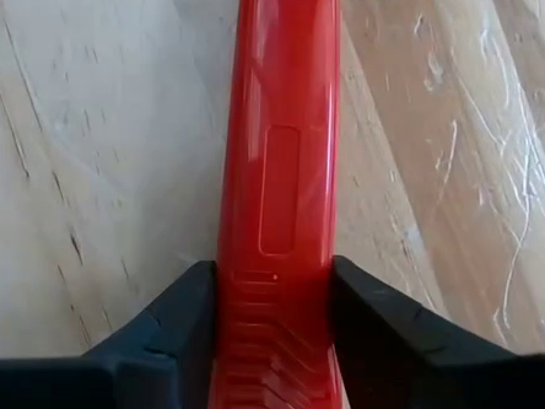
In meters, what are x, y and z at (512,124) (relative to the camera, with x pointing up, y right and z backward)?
(0.023, 0.067, -0.119)

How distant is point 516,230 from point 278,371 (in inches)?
3.14

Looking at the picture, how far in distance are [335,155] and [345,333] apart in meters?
0.041

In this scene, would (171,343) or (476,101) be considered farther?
(476,101)

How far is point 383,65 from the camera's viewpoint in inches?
4.42

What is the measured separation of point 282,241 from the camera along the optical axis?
93 mm

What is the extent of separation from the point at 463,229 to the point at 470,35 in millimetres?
54

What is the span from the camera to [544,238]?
0.121 metres

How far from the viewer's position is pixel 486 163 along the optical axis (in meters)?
0.118

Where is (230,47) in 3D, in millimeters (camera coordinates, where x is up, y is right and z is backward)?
(42, -11, -105)

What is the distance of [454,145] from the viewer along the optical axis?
116 mm

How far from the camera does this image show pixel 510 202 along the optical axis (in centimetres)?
11.9

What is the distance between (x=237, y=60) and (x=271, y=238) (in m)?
0.044

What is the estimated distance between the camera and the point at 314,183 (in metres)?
0.095

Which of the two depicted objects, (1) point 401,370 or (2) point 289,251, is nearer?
(1) point 401,370

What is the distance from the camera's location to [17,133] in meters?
0.096

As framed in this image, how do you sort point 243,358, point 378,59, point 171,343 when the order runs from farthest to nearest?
1. point 378,59
2. point 243,358
3. point 171,343

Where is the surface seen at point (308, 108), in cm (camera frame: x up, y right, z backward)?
(2.3, 0.8, -9.5)

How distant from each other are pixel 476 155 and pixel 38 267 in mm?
123

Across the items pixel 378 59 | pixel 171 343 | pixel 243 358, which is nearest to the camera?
pixel 171 343

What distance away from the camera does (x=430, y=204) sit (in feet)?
0.377

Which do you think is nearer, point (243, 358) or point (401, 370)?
point (401, 370)

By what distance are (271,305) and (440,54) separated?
8.3cm
